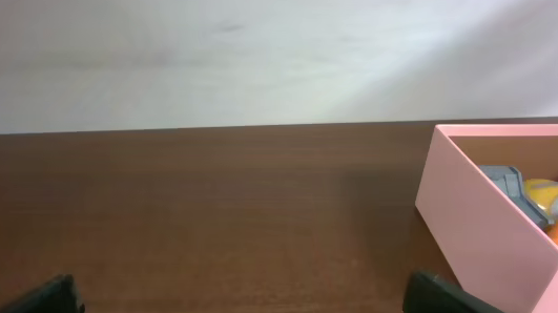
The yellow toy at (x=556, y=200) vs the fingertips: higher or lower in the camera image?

In the camera image, the yellow toy at (x=556, y=200) appears higher than the fingertips.

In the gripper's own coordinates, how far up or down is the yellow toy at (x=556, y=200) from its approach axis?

Go 9.0 cm down.

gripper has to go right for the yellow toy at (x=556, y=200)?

yes

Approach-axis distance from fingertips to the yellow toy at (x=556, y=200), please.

That'd be 19.9 cm.

